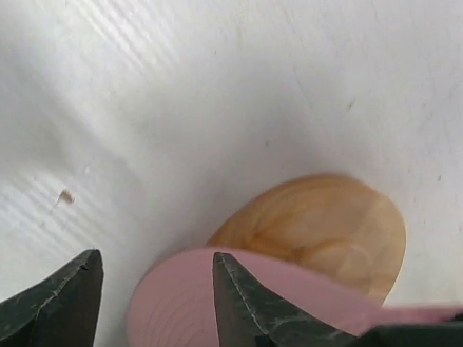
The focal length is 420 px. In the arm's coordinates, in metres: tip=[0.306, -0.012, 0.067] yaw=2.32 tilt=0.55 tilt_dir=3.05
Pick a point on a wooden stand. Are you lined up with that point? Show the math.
Wooden stand: at (316, 227)
Where the gripper would land: (111, 197)
Offset right in the picture ≈ 0.104 m
Offset up in the picture ≈ -0.030 m
Picture right, in the arm's axes = (cos(yaw), sin(yaw)) = (cos(2.32), sin(2.32)) = (-0.681, 0.732)
Picture up, in the arm's axes = (-sin(yaw), cos(yaw)) = (-0.732, -0.681)
Move = offset right × picture right + offset up × picture up = 0.104 × (-0.681, 0.732) + (-0.030) × (-0.732, -0.681) = (-0.049, 0.097) m
New position = tip + move = (0.306, -0.012) + (-0.049, 0.097) = (0.257, 0.085) m
Distance to move = √((-0.049)² + 0.097²) = 0.109 m
Lined up (within 0.02 m)? 0.109 ≥ 0.02, so no
